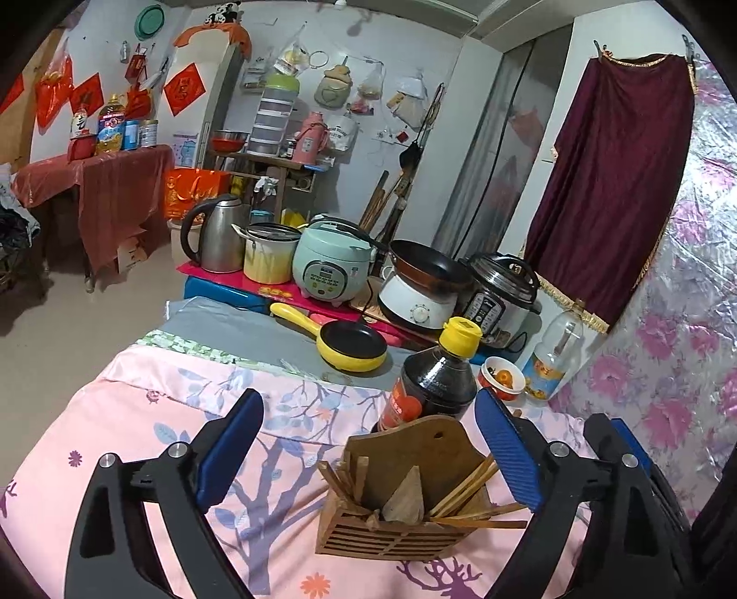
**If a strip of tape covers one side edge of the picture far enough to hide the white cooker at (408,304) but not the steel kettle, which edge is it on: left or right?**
Right

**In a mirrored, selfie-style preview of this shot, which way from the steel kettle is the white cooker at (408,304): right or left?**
Left

